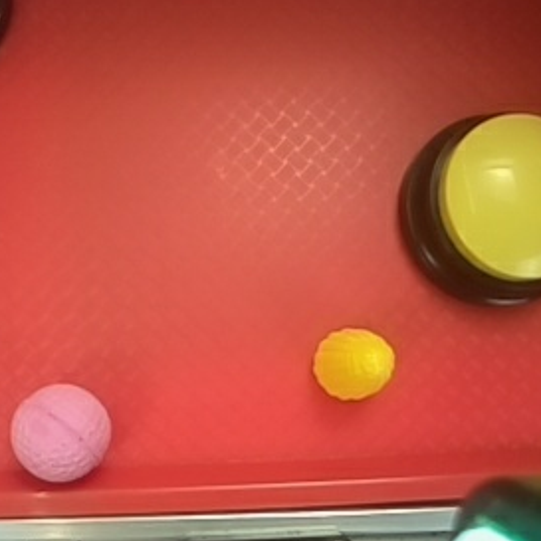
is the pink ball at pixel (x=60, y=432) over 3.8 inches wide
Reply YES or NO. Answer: NO
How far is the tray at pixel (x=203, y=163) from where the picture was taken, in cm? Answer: roughly 30.1 centimetres
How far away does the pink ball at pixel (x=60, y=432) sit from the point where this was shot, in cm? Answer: roughly 26.3 centimetres
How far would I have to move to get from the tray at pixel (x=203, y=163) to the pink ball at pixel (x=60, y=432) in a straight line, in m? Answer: roughly 0.138 metres
